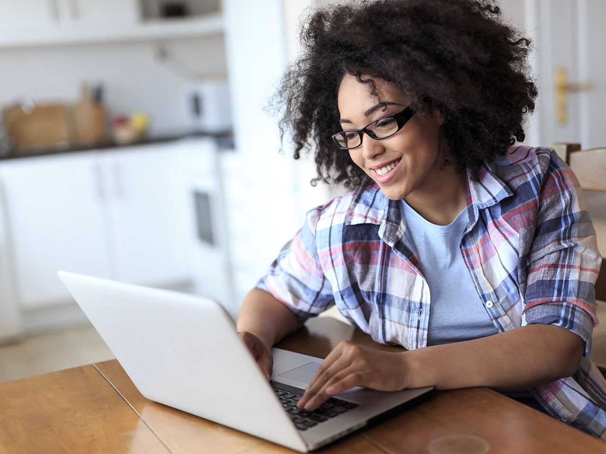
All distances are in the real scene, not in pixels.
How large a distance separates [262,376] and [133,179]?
336 centimetres

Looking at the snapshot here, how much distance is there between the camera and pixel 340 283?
4.29 ft

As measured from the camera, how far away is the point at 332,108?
4.64ft

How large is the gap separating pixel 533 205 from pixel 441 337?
28 centimetres

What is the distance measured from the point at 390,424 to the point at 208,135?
3234 mm

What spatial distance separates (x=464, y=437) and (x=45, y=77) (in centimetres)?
417

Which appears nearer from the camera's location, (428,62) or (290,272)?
(428,62)

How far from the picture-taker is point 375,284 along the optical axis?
1289 millimetres

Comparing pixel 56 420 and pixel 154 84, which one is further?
pixel 154 84

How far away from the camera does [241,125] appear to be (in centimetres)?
355

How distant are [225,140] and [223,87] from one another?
0.59m

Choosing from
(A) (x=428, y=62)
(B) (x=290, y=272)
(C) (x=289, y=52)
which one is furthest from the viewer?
(C) (x=289, y=52)

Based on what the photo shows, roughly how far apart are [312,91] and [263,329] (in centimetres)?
49

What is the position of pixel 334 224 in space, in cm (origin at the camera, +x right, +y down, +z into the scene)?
(6, 0, 132)

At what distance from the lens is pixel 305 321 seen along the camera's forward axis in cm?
140

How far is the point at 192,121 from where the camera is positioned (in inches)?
189

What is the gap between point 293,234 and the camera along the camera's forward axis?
10.3ft

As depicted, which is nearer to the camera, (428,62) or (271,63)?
(428,62)

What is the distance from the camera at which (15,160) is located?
372 cm

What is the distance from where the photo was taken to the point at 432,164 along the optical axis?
4.12 feet

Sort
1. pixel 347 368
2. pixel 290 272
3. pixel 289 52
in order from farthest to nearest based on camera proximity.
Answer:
pixel 289 52
pixel 290 272
pixel 347 368

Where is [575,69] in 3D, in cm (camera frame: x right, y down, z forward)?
(109, -63, 285)

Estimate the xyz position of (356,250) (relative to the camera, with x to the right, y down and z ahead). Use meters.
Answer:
(0.10, 0.04, 1.29)
